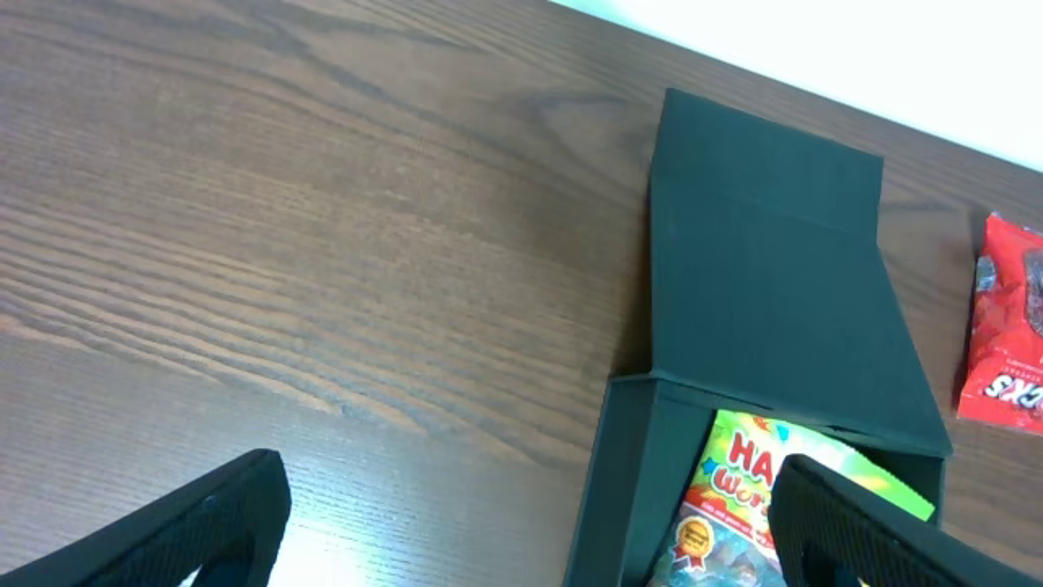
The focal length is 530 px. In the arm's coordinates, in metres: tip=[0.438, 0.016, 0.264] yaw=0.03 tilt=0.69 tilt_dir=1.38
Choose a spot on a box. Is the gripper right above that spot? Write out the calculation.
Box: pixel (784, 343)
Going straight down, the gripper lands at: (450, 426)
Offset right in the image ≈ 0.214 m
Offset up in the image ≈ 0.056 m
Image right, in the arm's axes = (cos(yaw), sin(yaw)) = (cos(0.03), sin(0.03)) = (1.000, 0.030)
Image up, in the arm's axes = (-sin(yaw), cos(yaw)) = (-0.030, 1.000)
Move = offset right · image right + offset up · image up = 0.214 · (1.000, 0.030) + 0.056 · (-0.030, 1.000) = (0.212, 0.062) m
Goal = tip + move = (0.438, 0.016) + (0.212, 0.062) = (0.650, 0.078) m
Length of the move = √(0.212² + 0.062²) = 0.221 m
Lined up (within 0.02 m)? 0.221 ≥ 0.02, so no
